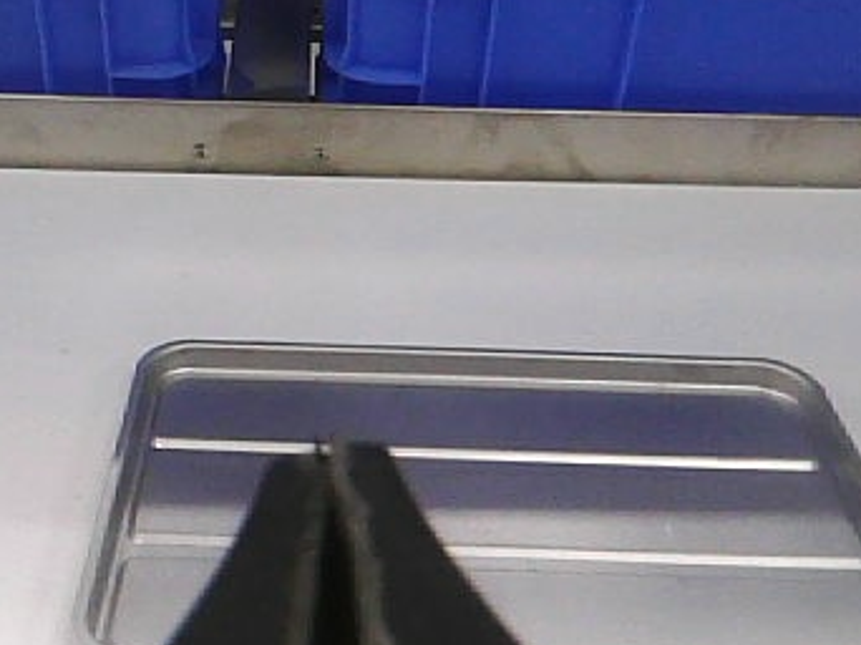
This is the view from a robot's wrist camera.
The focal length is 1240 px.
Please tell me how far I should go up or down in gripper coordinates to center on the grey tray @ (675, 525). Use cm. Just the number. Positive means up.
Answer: -15.4
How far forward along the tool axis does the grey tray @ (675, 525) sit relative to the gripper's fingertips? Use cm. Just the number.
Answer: 22.5
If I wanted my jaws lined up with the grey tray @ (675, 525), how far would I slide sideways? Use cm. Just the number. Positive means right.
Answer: 10.8
